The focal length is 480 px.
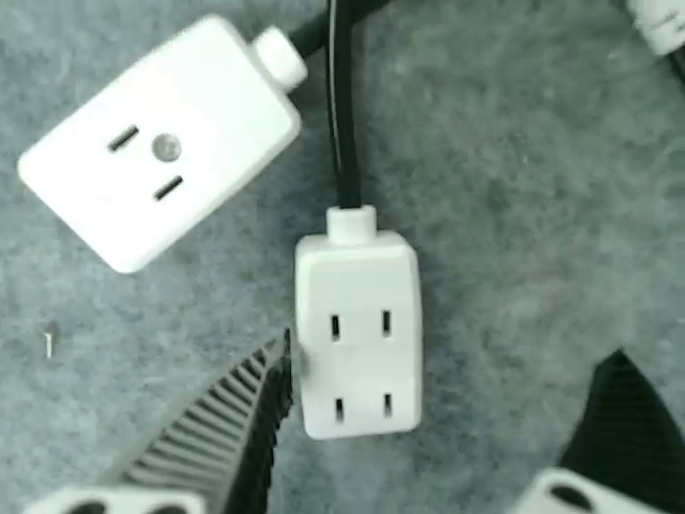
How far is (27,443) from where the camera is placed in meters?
0.142

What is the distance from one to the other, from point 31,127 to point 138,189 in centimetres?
3.8

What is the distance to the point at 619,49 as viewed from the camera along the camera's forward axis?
10.8 centimetres

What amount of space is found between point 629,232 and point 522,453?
0.074 metres

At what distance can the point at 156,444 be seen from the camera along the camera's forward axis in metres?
0.086

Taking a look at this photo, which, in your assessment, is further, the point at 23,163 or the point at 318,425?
the point at 318,425

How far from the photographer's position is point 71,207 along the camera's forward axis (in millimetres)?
94

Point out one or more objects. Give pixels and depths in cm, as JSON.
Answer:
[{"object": "white boxy two-outlet socket block", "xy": [356, 320], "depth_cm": 11.1}, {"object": "grey felted worktop", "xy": [535, 161], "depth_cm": 11.6}]

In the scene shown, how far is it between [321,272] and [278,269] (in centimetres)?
2.0

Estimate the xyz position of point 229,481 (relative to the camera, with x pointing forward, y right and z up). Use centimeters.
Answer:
(7.7, -1.8, -3.6)

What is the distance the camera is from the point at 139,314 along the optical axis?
0.128m

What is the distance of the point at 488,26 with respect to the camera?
10.5cm

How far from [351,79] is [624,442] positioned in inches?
3.49

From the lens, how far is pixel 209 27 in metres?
0.088

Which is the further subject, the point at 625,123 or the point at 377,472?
the point at 377,472

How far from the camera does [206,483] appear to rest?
3.04 inches

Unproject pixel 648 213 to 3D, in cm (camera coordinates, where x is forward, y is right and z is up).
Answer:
(12.2, 7.8, 1.1)

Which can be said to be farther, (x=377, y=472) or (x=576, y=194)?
(x=377, y=472)
